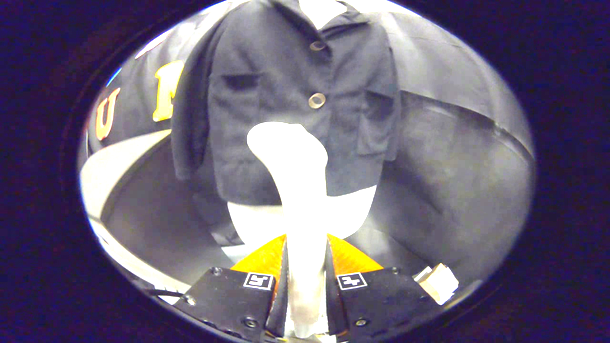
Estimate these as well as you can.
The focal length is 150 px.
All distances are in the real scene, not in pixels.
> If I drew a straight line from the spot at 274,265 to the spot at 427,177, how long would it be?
546 millimetres
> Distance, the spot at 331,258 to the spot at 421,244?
634 millimetres
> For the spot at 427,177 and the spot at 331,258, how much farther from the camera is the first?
326 millimetres
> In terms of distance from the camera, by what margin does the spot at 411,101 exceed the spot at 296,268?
291 millimetres
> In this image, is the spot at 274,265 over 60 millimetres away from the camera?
Yes
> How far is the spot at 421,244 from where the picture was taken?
437 millimetres
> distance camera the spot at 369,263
77 millimetres
